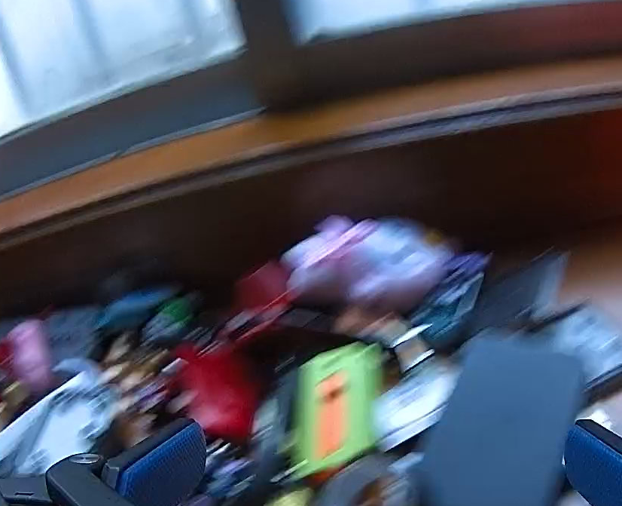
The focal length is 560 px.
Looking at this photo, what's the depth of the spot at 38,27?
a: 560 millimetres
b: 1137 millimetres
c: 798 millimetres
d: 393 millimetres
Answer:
a
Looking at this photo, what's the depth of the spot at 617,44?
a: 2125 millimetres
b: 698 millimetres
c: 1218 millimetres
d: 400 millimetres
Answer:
d
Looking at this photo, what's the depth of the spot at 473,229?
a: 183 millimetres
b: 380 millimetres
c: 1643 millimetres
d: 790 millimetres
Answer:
b
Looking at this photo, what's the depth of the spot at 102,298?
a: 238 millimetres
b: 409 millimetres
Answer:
b
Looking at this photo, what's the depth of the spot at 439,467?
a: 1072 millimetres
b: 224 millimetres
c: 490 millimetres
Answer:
b
